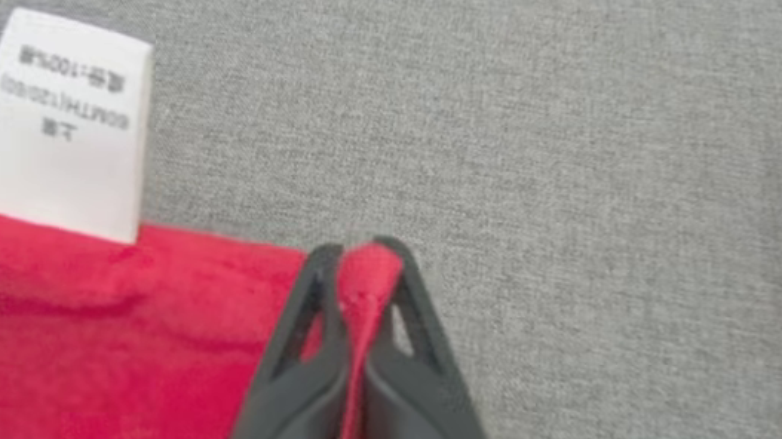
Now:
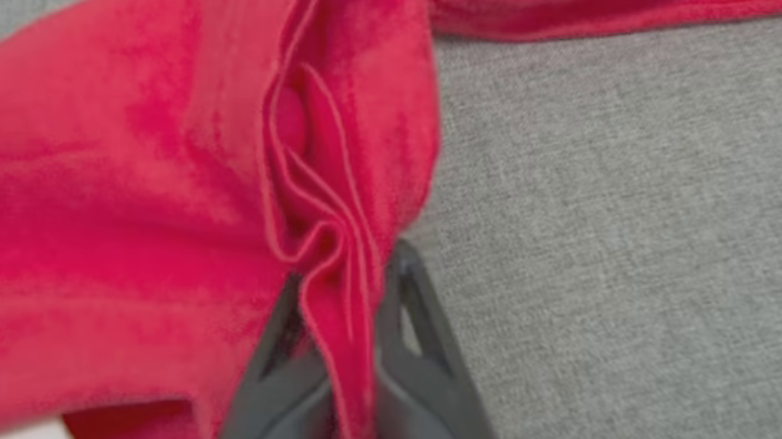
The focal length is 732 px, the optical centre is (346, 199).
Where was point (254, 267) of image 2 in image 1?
out of view
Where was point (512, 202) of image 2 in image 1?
out of view
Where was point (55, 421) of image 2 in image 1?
out of view
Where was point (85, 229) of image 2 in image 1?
out of view
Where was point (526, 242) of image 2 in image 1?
out of view
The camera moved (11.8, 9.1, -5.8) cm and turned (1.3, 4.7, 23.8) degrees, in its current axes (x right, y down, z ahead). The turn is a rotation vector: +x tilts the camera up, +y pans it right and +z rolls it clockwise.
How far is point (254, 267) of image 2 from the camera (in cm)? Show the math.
Match in image 1: out of view, so can't triangulate
Estimated depth ≈ 12.0 cm
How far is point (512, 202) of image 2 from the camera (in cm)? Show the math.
Match in image 1: out of view, so can't triangulate
Estimated depth ≈ 16.5 cm
